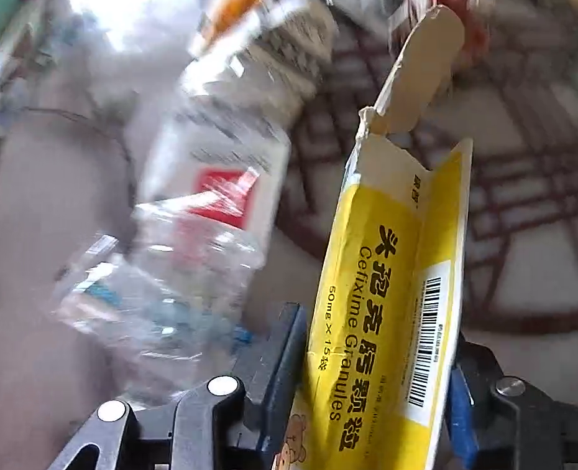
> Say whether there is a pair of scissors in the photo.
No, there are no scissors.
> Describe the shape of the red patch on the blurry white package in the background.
Roughly square
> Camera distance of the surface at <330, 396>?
9.3 cm
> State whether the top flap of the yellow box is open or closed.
The top flap of the yellow box is open.
